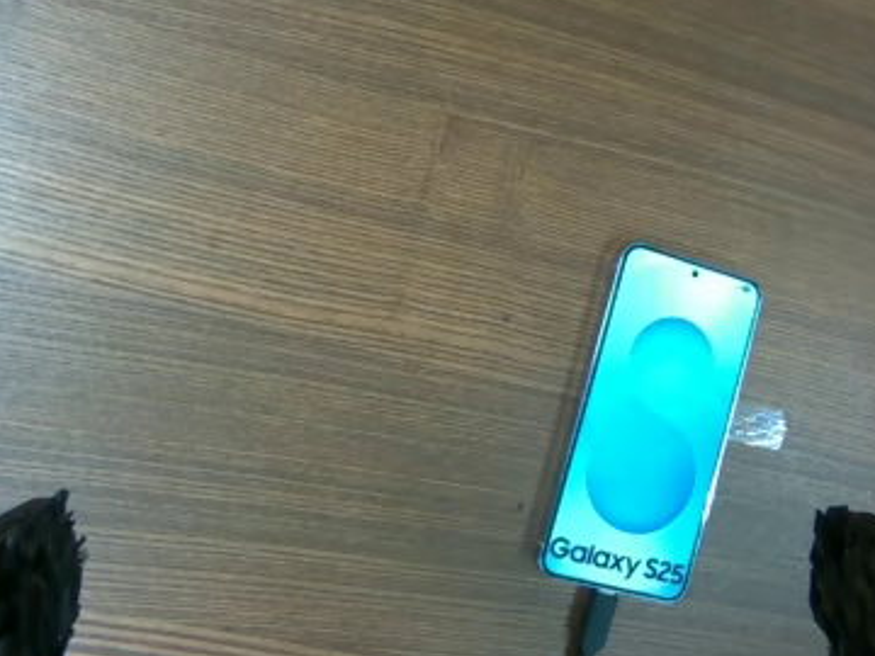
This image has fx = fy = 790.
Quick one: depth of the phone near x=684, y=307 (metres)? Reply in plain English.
From the viewpoint of this photo, the phone near x=684, y=307 is 0.345 m away.
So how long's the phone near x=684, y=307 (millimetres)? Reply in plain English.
Based on the photo, the length of the phone near x=684, y=307 is estimated at 146 mm.
